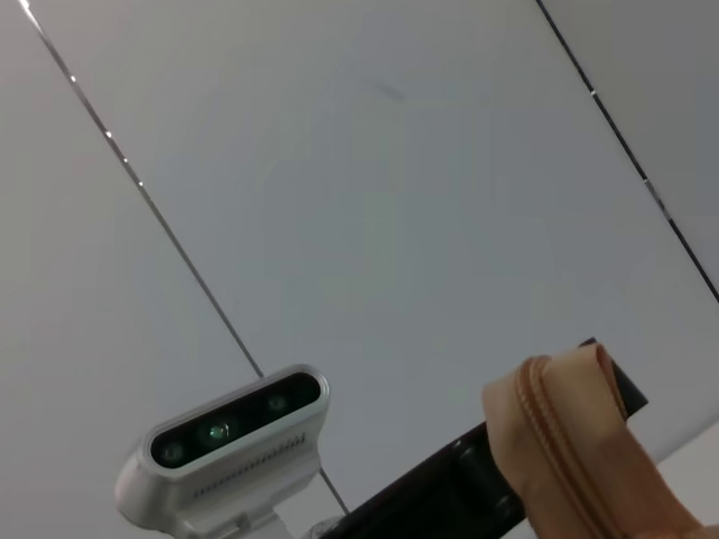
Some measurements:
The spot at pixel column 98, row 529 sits 691 mm from the camera.
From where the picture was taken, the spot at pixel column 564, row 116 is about 760 mm away.
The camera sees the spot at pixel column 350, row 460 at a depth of 727 mm.
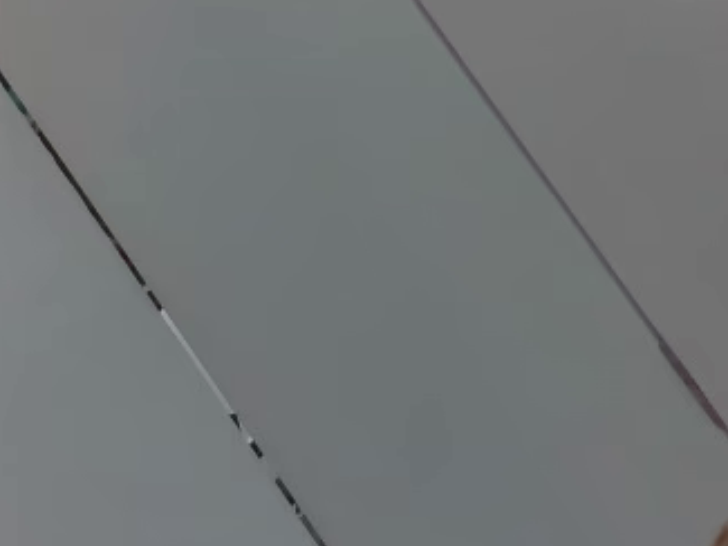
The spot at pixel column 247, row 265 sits 894 mm from the camera.
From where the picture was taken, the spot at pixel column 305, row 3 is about 737 mm away.
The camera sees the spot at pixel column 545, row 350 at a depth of 725 mm.
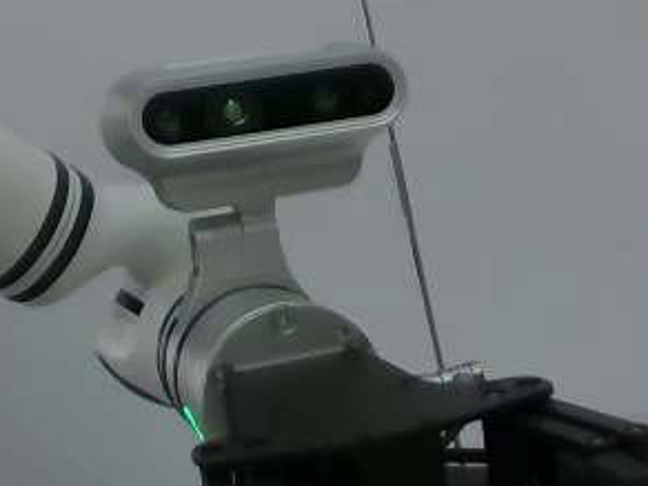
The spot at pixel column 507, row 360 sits 854 mm from the camera.
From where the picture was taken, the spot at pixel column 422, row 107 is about 830 mm away.
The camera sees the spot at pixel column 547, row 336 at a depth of 856 mm.
